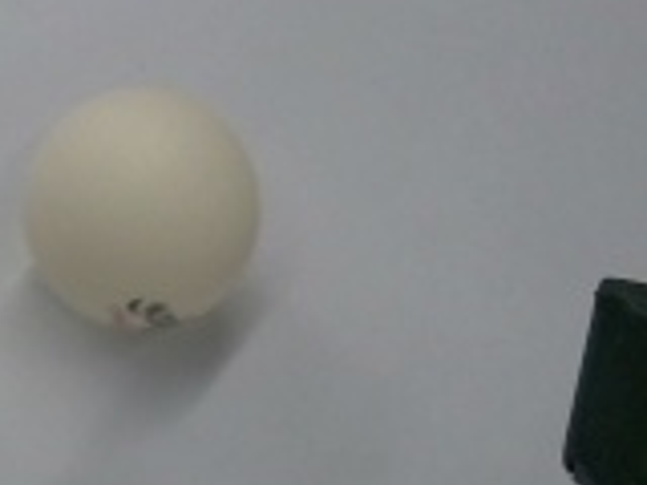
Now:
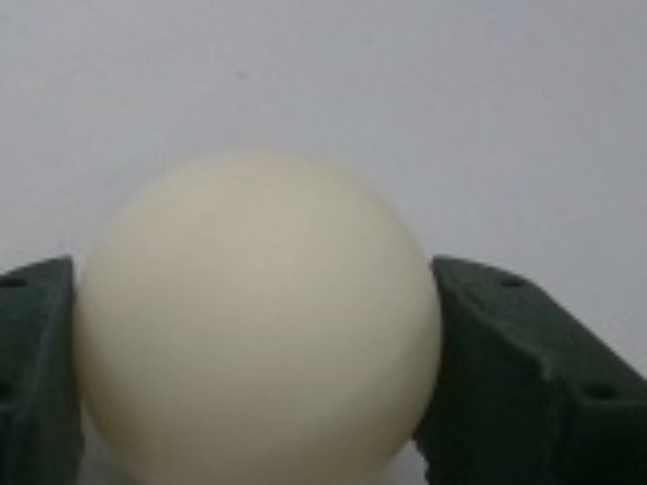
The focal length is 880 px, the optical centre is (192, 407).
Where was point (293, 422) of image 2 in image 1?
[137, 239]
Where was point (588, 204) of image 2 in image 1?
[402, 157]
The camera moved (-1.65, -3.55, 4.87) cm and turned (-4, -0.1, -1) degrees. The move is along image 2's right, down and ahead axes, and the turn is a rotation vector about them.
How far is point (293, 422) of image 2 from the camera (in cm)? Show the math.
Match in image 1: (137, 239)
Lens distortion: small
Without the rotation = (137, 239) rotated by (4, 0.1, 1) degrees = (141, 173)
Parallax in y = 173 - 422 = -249 px
Pixels from centre = 173 - 407 = -234 px
Depth = (focal length * move down - pixels from centre * move ahead) / parallax = (880 * (-3.55) - (-234) * 4.87) / (-249) = (-3124 - (-1139.58)) / (-249) = -1984.42 / (-249) = 8.0 cm
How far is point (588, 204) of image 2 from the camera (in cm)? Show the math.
Match in image 1: (402, 157)
Lens distortion: small
Without the rotation = (402, 157) rotated by (4, 0.1, 1) degrees = (413, 93)
Parallax in x = 413 - 588 = -175 px
Pixels from centre = 413 - 192 = 221 px
Depth = (focal length * move right - pixels from centre * move ahead) / parallax = (880 * (-1.65) - 221 * 4.87) / (-175) = (-1452 - 1076.27) / (-175) = -2528.27 / (-175) = 14.4 cm
